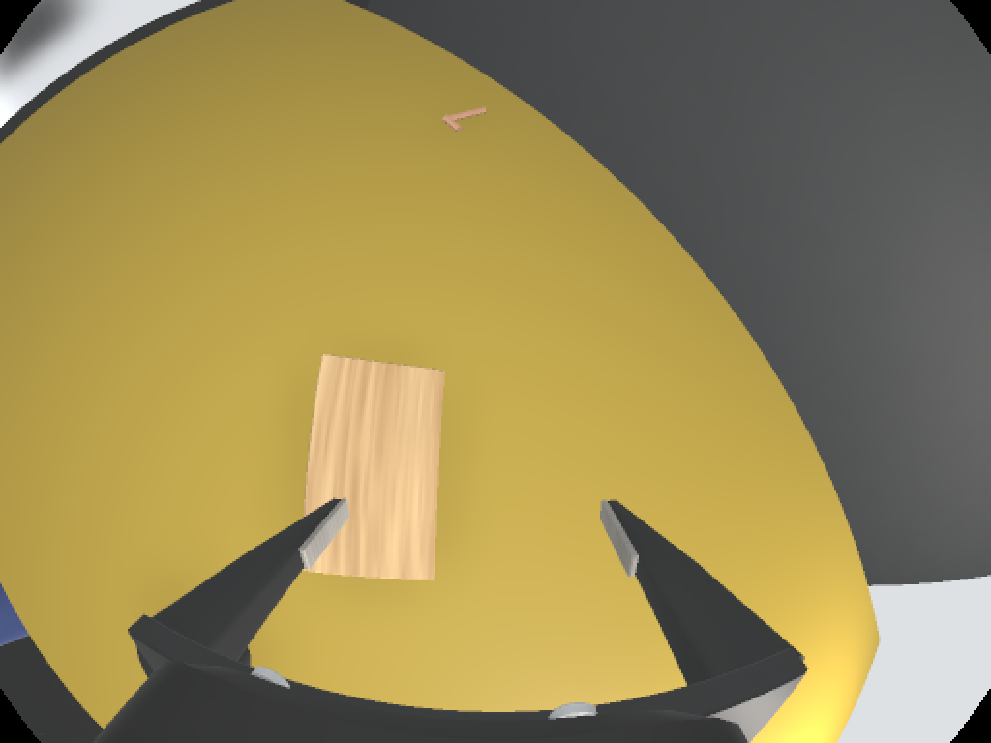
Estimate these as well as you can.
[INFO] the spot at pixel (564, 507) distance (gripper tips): 0.114 m
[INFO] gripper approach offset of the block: 0.036 m
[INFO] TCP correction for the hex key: 0.027 m left, 0.244 m up
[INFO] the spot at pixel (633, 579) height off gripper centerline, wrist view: 0.107 m down
